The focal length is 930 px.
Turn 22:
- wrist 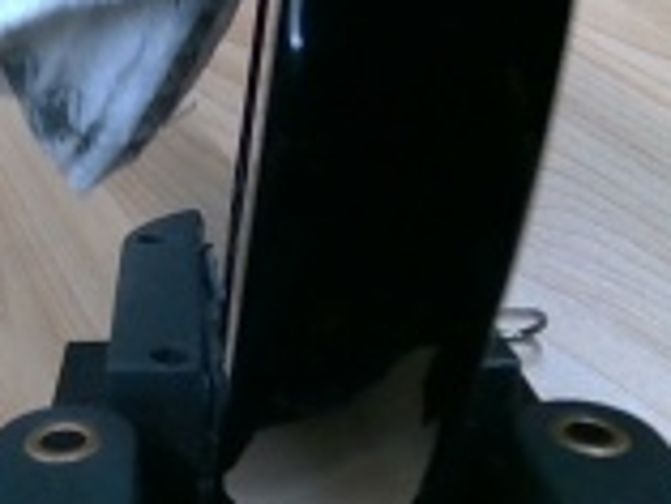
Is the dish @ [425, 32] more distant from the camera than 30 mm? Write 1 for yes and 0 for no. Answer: 1
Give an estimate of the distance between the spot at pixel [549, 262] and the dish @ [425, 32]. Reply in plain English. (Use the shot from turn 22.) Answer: Best guess: 225 mm.
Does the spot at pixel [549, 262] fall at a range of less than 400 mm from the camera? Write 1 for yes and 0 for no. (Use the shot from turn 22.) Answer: 1
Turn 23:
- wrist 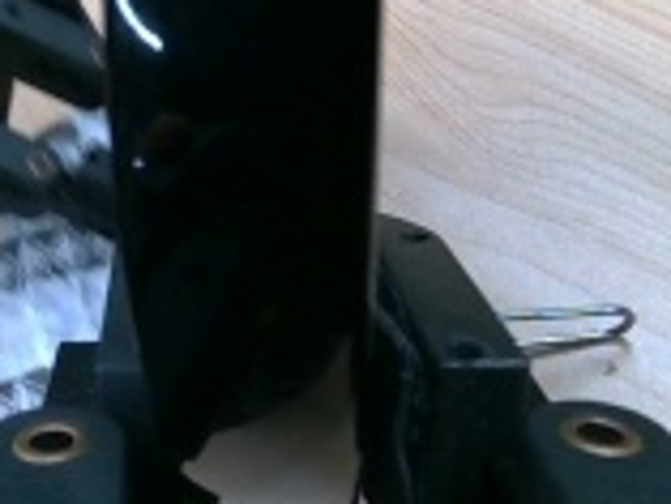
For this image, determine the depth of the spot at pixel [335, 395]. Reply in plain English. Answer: Roughly 75 mm.
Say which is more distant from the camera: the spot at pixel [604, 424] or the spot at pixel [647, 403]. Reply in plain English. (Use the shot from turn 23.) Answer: It would be the spot at pixel [647, 403].
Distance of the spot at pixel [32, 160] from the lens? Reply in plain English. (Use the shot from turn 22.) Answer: It's 305 mm away.
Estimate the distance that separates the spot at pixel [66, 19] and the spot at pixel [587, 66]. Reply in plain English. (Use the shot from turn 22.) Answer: ~212 mm
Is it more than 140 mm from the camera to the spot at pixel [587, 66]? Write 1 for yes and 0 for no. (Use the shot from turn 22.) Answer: 1
